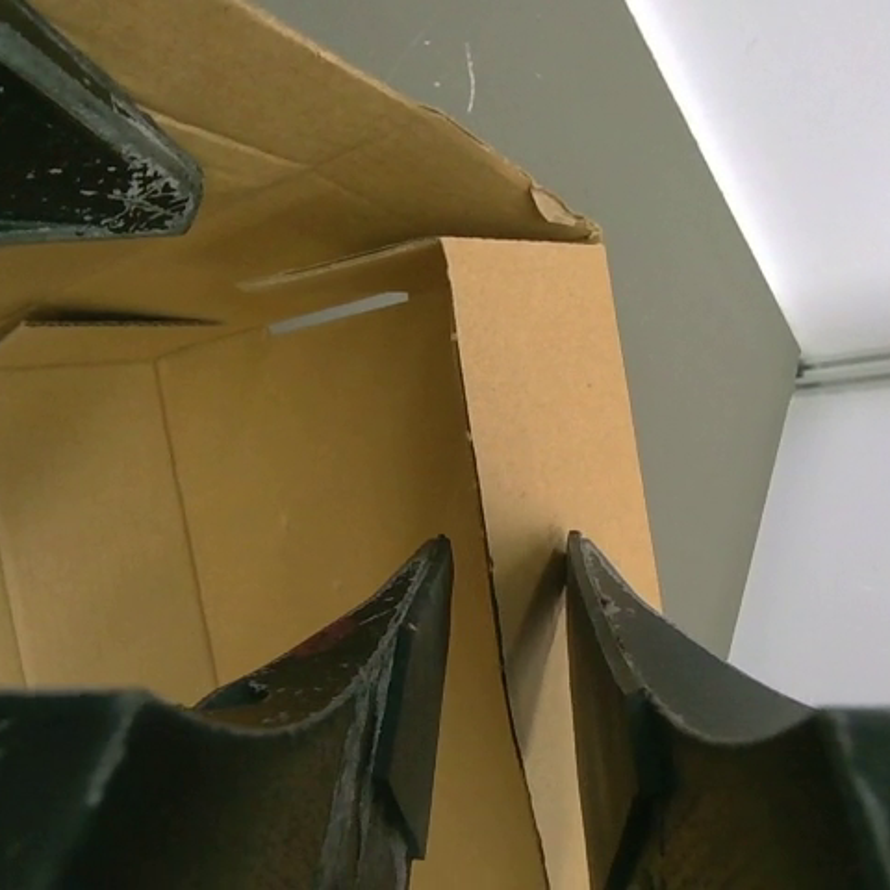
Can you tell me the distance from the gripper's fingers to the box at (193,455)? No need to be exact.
16 centimeters.
